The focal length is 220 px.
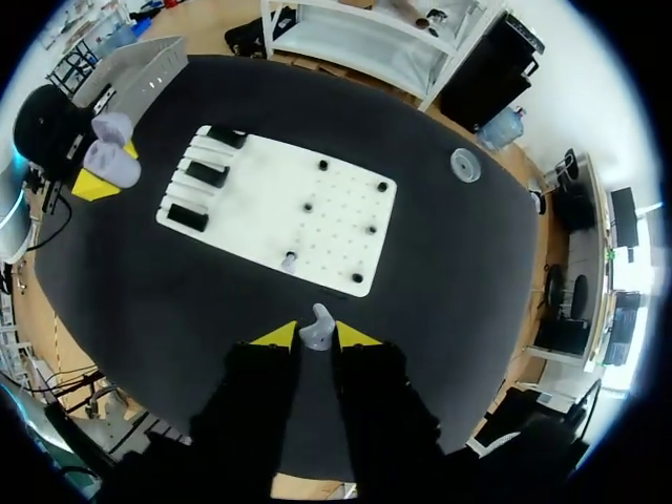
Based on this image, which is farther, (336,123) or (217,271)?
(336,123)

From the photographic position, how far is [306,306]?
25.6 centimetres

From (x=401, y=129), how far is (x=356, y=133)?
8.1 centimetres

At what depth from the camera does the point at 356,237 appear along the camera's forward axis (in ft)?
0.88

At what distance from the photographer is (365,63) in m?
1.05

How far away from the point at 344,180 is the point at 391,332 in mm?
206

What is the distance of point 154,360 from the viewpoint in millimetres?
220

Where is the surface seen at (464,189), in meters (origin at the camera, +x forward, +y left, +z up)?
(0.305, -0.233, 0.092)

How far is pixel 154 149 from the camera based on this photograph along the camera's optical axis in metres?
0.26

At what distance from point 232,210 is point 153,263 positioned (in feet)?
0.46

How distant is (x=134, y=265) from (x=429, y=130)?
0.51 meters

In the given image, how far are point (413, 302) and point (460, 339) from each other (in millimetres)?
115

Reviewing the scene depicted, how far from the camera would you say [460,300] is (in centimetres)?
27.9

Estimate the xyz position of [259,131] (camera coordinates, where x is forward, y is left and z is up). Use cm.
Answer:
(27.9, 9.0, 16.2)

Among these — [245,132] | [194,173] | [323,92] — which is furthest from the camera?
[323,92]

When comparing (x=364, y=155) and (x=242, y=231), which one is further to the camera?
(x=364, y=155)

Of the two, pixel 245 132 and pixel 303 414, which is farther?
pixel 245 132

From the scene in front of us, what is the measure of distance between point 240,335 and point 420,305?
23.5 cm

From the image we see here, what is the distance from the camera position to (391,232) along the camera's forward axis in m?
0.28

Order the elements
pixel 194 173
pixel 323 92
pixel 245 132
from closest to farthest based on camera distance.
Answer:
pixel 194 173, pixel 245 132, pixel 323 92

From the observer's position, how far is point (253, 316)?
24.8 centimetres

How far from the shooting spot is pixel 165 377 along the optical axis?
0.22m

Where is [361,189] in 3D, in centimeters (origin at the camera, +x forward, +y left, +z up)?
(27.6, -4.9, 7.1)
